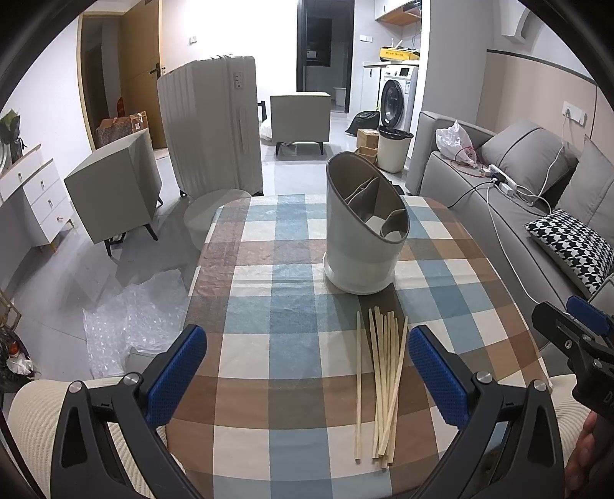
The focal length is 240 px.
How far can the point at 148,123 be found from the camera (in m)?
1.862

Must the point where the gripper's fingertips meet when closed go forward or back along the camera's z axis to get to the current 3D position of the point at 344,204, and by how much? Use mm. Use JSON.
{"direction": "forward", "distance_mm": 115}

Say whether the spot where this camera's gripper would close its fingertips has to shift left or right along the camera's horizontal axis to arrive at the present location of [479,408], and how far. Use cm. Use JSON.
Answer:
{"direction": "right", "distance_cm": 5.3}

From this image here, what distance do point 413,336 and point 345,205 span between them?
0.566 ft

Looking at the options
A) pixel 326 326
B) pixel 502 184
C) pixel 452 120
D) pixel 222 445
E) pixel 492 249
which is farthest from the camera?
pixel 452 120

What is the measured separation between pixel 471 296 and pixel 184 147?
114.3 centimetres

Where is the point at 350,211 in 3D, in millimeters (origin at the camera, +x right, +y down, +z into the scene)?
(48, -54, 246)

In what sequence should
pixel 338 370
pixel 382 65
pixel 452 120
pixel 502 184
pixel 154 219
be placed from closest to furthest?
1. pixel 338 370
2. pixel 502 184
3. pixel 452 120
4. pixel 154 219
5. pixel 382 65

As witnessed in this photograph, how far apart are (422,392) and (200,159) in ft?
3.292

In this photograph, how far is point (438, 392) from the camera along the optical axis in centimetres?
7.2

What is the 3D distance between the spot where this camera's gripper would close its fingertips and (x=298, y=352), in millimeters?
167

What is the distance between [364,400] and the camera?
0.233 m

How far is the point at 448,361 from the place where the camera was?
0.075m

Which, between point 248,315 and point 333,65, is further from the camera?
point 333,65

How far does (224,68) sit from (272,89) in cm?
196.7

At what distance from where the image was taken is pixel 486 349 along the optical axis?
26.5cm

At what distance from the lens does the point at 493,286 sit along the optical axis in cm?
35.2

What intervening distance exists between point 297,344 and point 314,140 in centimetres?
166.0

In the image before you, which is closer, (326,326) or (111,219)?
(326,326)

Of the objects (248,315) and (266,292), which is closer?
(248,315)

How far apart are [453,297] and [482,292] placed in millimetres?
76

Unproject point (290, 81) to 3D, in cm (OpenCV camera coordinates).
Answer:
(-17.9, -202.5, 209.7)

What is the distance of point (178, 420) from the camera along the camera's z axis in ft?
0.659

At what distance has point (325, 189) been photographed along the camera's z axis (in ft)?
4.194

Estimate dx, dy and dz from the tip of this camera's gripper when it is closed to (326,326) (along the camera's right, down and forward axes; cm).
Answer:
(2.7, 5.1, 17.4)

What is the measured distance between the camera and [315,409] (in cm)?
22.7

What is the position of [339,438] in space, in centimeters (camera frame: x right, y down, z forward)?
(3.6, 19.1, 20.2)
